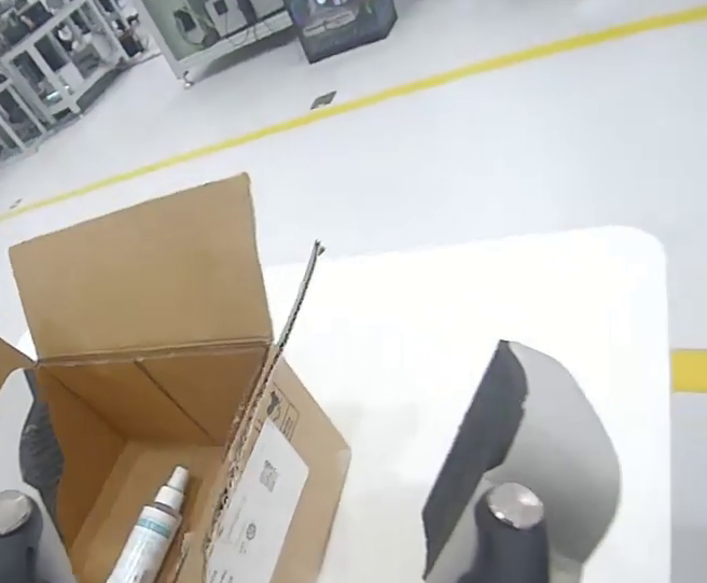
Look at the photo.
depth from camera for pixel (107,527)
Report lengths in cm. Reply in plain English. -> Pixel (107,527) lies at roughly 46.4 cm from the camera.
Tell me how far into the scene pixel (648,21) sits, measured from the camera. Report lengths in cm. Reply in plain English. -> Measured from the camera, pixel (648,21) is 201.9 cm away.
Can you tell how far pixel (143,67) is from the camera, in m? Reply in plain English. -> Relative to the camera, pixel (143,67) sits at a depth of 4.613 m.
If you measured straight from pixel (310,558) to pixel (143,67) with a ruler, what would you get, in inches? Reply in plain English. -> In the real scene, pixel (310,558) and pixel (143,67) are separated by 201.9 in, point to point.
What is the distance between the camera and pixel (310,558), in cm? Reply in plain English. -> Along the camera's viewing axis, pixel (310,558) is 37.7 cm out.
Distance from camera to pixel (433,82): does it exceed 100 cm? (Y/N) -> Y
